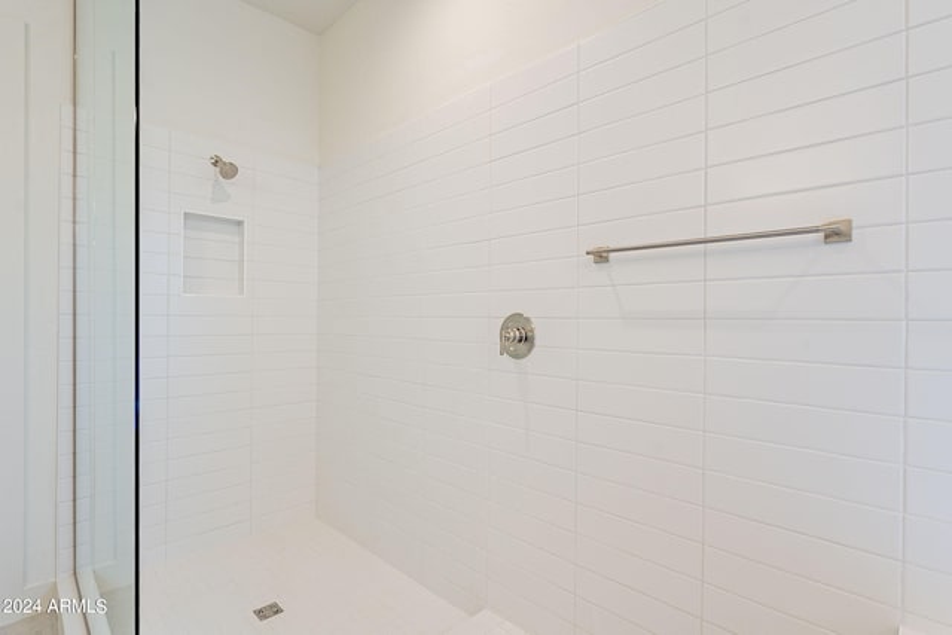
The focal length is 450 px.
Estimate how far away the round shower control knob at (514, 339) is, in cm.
151.9
